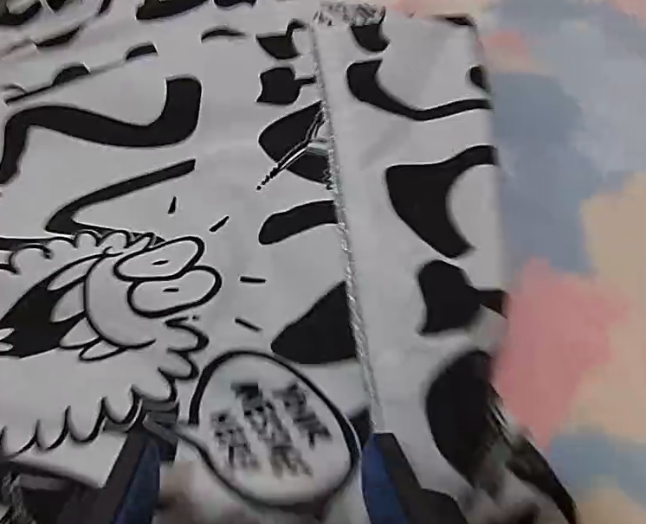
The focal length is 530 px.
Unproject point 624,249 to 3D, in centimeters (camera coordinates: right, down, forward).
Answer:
(11.0, -0.7, 17.1)

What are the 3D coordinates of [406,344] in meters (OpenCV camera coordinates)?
(0.022, 0.021, 0.135)

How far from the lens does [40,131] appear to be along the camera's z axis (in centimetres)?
23.7

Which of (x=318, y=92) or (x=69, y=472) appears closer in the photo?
(x=69, y=472)

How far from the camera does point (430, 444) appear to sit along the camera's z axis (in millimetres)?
116

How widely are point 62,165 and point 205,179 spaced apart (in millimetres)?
77

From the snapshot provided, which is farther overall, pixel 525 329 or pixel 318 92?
pixel 318 92

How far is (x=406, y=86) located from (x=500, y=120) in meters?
0.043

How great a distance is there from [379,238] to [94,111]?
16.4cm

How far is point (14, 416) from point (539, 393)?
0.161 meters

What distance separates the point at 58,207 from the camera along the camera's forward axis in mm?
204

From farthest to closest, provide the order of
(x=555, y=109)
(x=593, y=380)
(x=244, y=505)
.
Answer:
(x=555, y=109) → (x=593, y=380) → (x=244, y=505)

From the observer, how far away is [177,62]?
10.05 inches

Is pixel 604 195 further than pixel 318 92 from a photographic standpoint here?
No

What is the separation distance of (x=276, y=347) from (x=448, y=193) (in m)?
0.077

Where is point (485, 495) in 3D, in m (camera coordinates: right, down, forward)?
(0.037, 0.050, 0.104)

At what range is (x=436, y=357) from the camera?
0.131 m

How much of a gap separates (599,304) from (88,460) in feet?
0.546

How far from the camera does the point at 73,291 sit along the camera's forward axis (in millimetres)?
174

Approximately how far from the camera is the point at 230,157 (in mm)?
205

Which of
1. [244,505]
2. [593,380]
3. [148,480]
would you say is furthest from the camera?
[593,380]

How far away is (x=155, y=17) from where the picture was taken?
11.41 inches

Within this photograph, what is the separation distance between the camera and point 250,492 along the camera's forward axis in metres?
0.124
